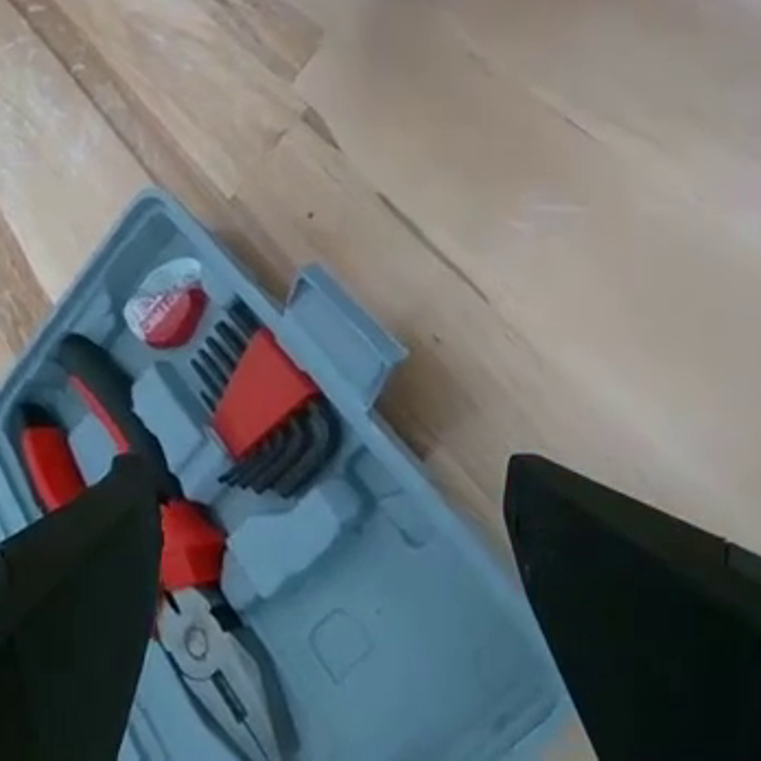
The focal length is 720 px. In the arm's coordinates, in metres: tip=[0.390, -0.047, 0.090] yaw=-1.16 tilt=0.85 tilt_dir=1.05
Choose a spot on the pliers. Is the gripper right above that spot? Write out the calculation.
Pliers: pixel (228, 674)
Spot straight below the gripper: (526, 527)
Gap right in the image ≈ -0.079 m
Gap up in the image ≈ -0.039 m
Image right, in the arm's axes = (cos(yaw), sin(yaw)) = (cos(-1.16), sin(-1.16)) = (0.399, -0.917)
Image up, in the arm's axes = (-sin(yaw), cos(yaw)) = (0.917, 0.399)
Move = gap right * image right + gap up * image up = -0.079 * (0.399, -0.917) + (-0.039) * (0.917, 0.399) = (-0.067, 0.057) m
Target = tip + move = (0.390, -0.047) + (-0.067, 0.057) = (0.323, 0.010) m
Length of the move = sqrt((-0.067)^2 + 0.057^2) = 0.088 m
Lined up (within 0.02 m)? 0.088 >= 0.02, so no
